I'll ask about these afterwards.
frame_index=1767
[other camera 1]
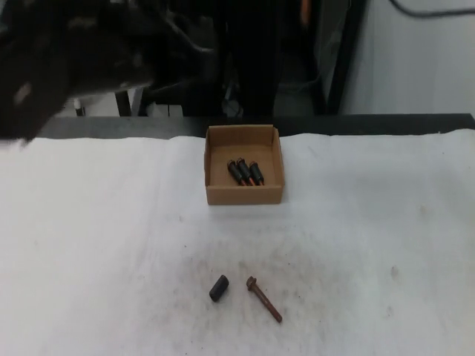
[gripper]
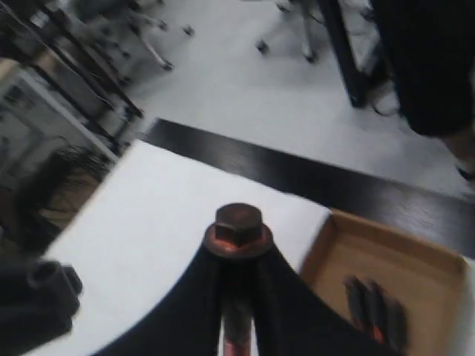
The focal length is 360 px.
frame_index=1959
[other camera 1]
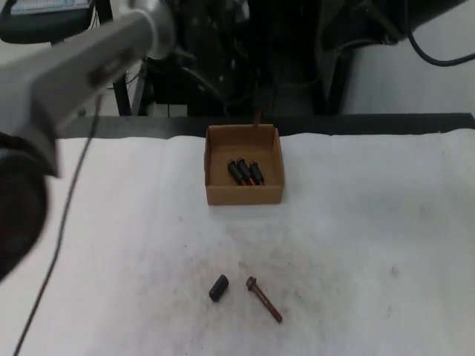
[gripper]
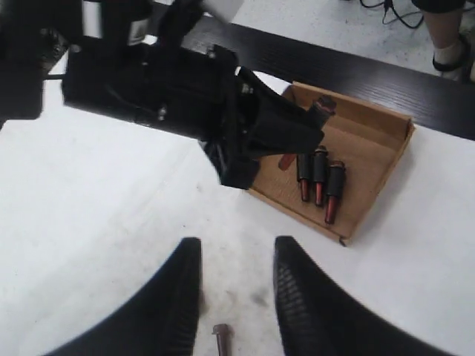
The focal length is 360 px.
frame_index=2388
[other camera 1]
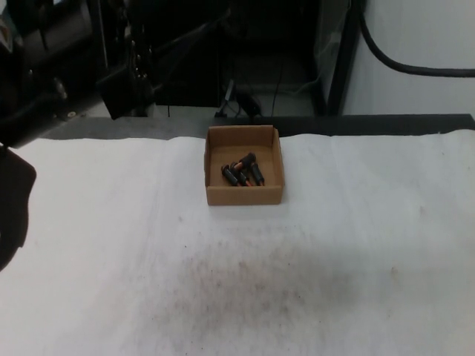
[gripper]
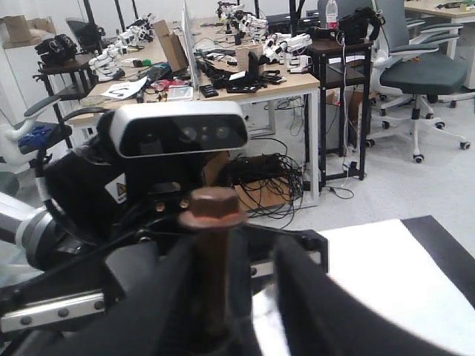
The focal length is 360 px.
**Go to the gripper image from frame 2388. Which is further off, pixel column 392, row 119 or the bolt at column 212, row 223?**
pixel column 392, row 119

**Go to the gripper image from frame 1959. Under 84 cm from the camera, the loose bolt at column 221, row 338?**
yes

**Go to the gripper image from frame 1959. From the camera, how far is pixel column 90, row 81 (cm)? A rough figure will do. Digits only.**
23

